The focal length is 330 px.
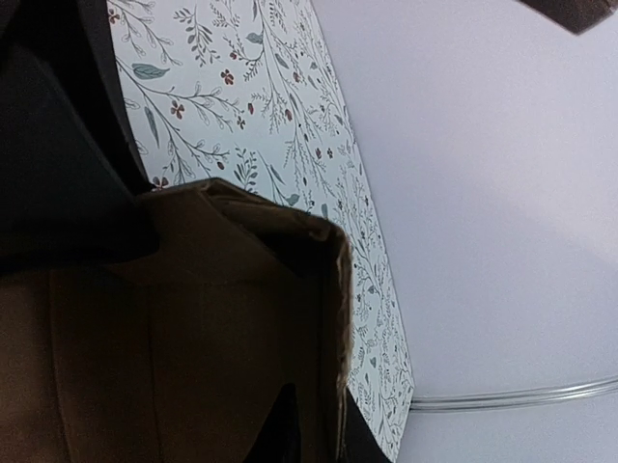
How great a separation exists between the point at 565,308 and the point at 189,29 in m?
0.769

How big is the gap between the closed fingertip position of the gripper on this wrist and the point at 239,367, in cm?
4.3

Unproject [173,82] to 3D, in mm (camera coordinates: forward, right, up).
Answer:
(215, -102, 110)

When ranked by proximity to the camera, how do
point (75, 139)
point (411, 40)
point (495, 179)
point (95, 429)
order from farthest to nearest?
point (495, 179) > point (411, 40) > point (95, 429) > point (75, 139)

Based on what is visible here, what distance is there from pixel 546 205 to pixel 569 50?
279mm

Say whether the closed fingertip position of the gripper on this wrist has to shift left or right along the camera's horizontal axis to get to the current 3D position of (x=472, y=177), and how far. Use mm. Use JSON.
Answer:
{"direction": "right", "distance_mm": 283}

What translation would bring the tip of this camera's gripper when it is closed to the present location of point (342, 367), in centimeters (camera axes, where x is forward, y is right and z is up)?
(-2.5, 0.6, 2.2)

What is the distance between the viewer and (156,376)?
139mm

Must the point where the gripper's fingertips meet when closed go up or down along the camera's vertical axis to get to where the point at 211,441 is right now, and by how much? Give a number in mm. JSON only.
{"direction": "down", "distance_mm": 44}

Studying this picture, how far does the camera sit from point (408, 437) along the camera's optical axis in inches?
25.85

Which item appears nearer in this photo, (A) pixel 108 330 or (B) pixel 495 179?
(A) pixel 108 330

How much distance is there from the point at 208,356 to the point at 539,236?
60.2 cm

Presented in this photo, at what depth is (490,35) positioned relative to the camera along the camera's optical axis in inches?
16.59

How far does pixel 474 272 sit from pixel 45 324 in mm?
646

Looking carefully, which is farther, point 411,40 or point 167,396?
point 411,40

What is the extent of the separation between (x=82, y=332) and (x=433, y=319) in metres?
0.664

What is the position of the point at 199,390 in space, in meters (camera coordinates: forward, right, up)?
(0.130, -0.050, -0.072)

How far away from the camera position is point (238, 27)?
0.296 m

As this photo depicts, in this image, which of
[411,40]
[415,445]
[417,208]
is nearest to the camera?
[411,40]

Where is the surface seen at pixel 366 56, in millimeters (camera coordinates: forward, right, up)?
(517, 98, 303)

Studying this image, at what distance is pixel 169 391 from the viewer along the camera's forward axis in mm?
136

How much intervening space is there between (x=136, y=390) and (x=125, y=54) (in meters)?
0.206

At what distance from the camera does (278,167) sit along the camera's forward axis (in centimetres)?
33.2

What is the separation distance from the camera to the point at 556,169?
455 mm

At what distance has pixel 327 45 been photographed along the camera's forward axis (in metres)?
0.532

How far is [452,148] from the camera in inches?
20.50

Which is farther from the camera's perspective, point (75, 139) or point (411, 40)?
point (411, 40)
